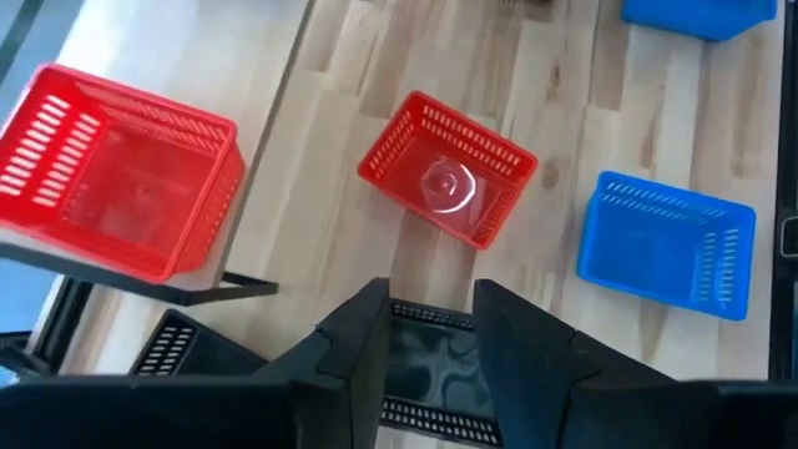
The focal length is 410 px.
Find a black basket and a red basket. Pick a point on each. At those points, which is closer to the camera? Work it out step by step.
Black basket: pixel (439, 403), depth ≈ 41.8 cm
Red basket: pixel (122, 162), depth ≈ 32.1 cm
Compare the depths: 32.1 < 41.8
Closer to the camera: red basket
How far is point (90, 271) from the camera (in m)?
0.272
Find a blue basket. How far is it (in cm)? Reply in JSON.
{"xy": [666, 250], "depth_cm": 44.5}
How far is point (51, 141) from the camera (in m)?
0.294
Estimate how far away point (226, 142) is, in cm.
26.4
